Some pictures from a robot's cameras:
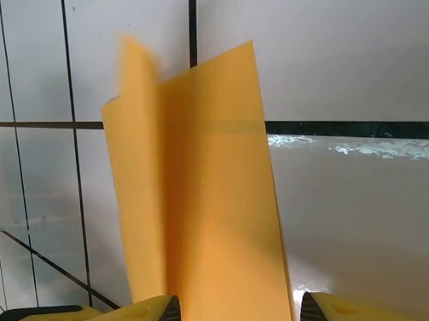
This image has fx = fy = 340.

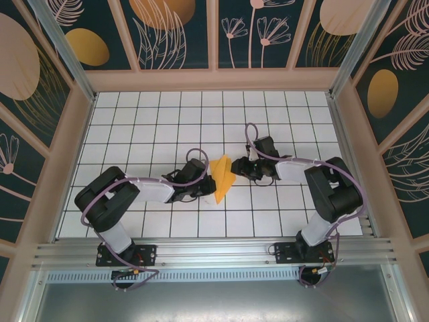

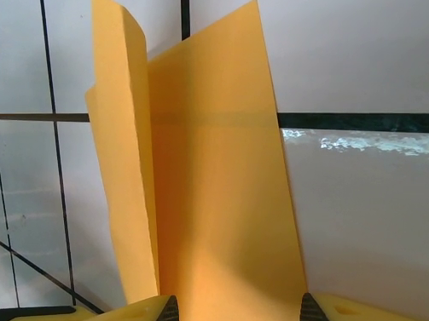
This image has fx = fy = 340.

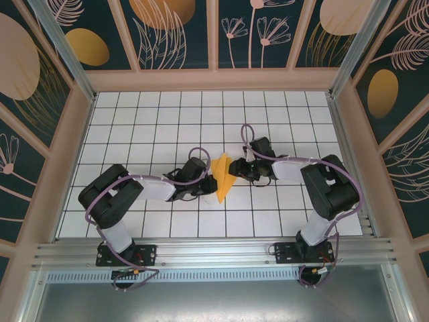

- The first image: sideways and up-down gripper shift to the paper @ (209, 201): left: 11 millimetres; up: 12 millimetres
